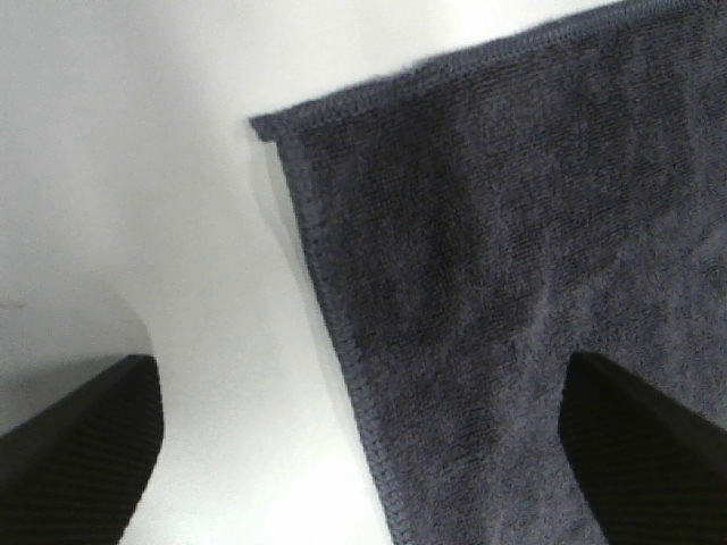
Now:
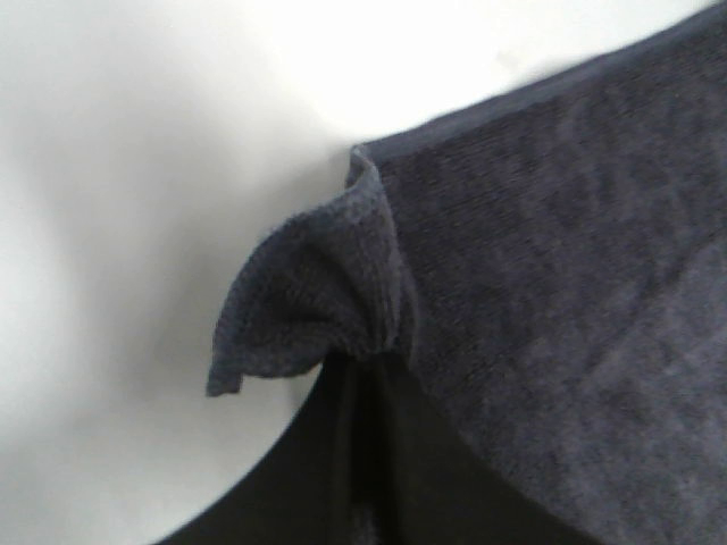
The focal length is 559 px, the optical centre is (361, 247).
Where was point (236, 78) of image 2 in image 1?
out of view
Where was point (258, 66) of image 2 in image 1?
out of view
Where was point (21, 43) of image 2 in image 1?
out of view
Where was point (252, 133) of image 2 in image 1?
out of view
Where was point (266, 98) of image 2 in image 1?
out of view
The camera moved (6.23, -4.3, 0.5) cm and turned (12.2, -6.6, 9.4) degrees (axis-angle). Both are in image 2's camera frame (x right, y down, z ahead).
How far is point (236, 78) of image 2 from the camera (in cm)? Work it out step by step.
Same point in image 1: out of view, so can't triangulate
Depth by eye ≈ 14.5 cm
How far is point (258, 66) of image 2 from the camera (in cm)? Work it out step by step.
Same point in image 1: out of view, so can't triangulate
Depth by eye ≈ 14.7 cm
